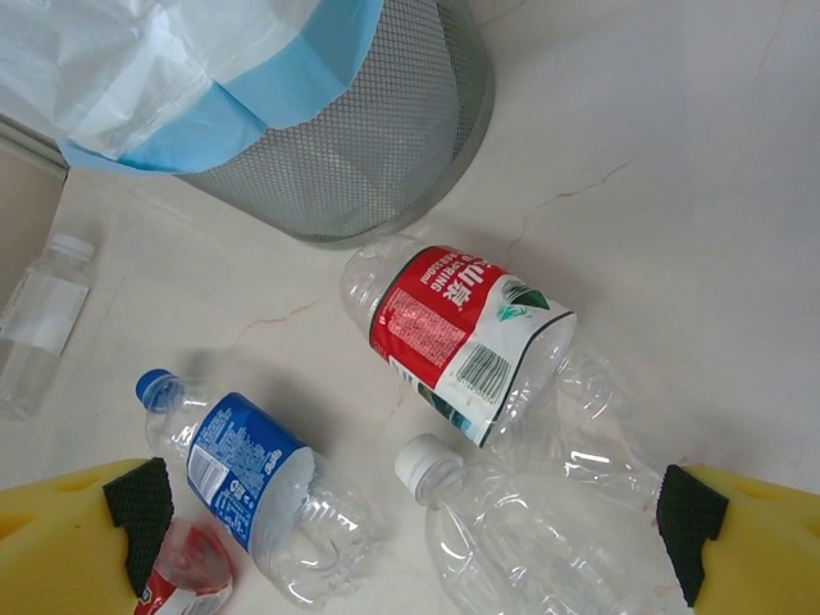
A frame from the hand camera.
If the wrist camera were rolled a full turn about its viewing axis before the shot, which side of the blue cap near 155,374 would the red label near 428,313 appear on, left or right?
Right
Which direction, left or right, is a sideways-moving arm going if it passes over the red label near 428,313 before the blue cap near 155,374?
Left
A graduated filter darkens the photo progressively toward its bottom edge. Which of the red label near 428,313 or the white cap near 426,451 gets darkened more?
The white cap
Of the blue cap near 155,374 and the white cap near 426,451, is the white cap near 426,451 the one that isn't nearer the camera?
No
